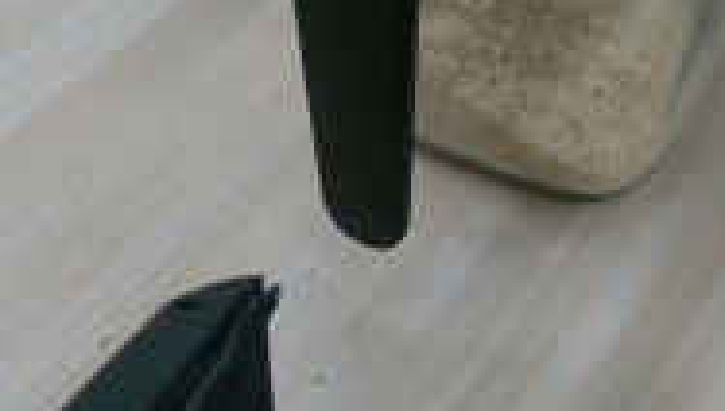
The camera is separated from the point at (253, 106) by 191mm.
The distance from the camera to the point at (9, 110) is 198mm.
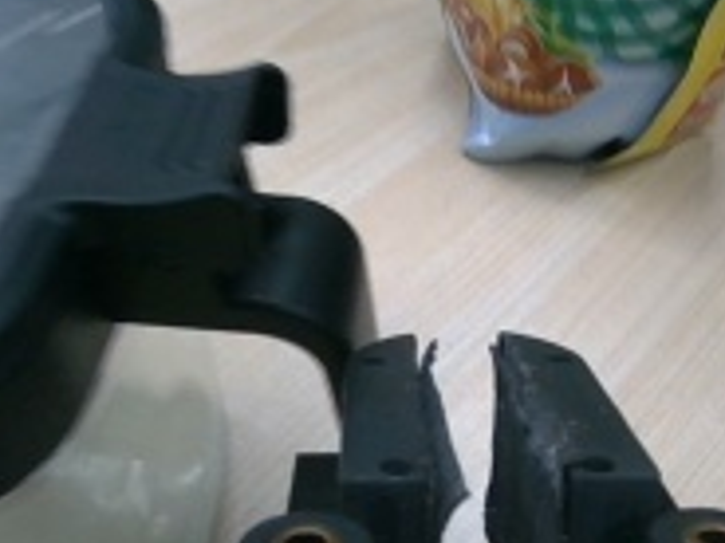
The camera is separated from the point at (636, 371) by 179mm.
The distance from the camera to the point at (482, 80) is 222mm.
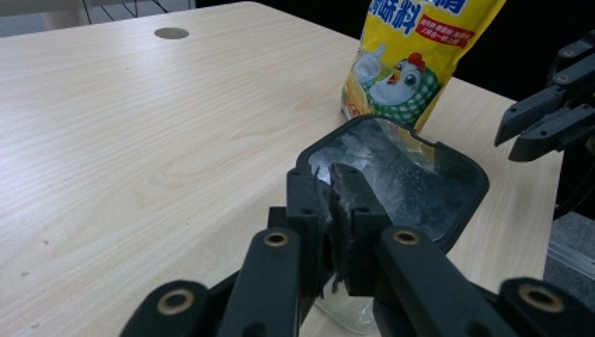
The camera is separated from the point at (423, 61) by 232mm.
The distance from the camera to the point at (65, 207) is 206mm.
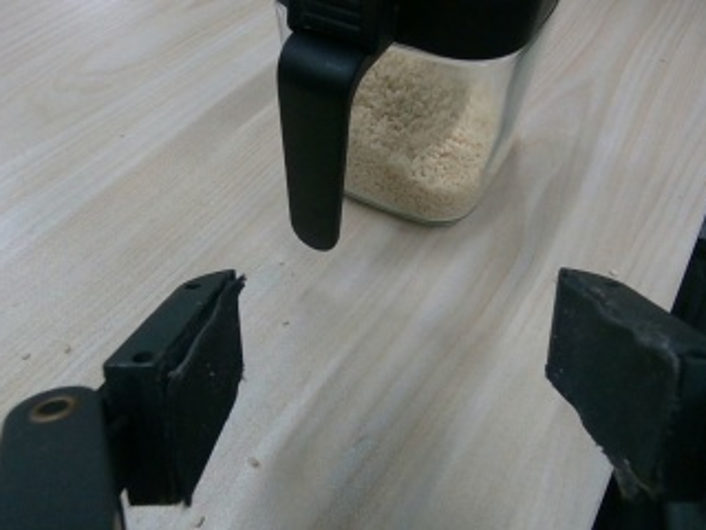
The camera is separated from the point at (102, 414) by 63mm.
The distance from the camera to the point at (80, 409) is 63mm.
